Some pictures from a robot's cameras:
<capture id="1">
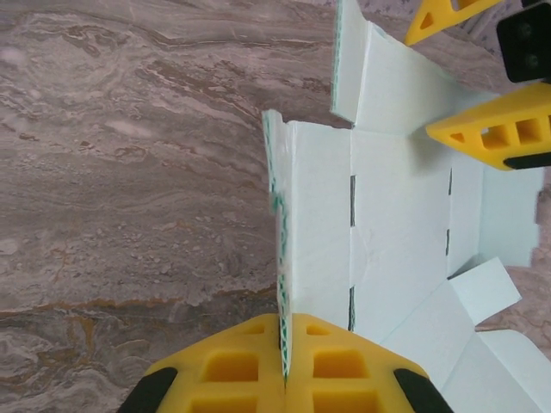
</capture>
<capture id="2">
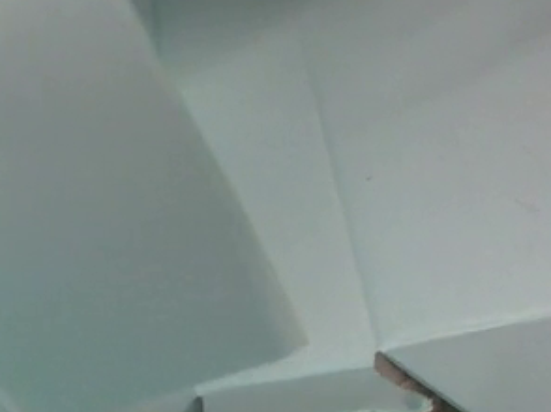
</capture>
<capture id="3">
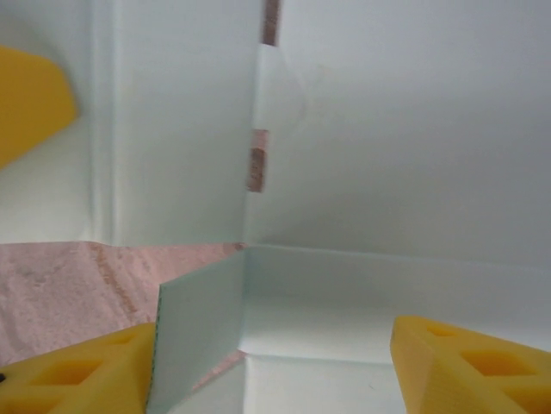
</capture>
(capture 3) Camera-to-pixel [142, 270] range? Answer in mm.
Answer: 218 mm
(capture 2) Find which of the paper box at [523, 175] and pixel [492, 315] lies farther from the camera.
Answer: the paper box at [523, 175]
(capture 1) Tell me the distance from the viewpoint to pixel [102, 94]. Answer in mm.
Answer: 265 mm
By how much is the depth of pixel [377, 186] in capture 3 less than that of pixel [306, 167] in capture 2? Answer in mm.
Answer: 51 mm
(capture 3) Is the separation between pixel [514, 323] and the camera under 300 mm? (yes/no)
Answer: yes
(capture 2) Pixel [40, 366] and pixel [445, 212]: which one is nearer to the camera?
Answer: pixel [40, 366]
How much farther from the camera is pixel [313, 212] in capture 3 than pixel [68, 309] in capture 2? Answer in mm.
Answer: 63 mm
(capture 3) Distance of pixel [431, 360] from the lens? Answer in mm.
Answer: 71 mm
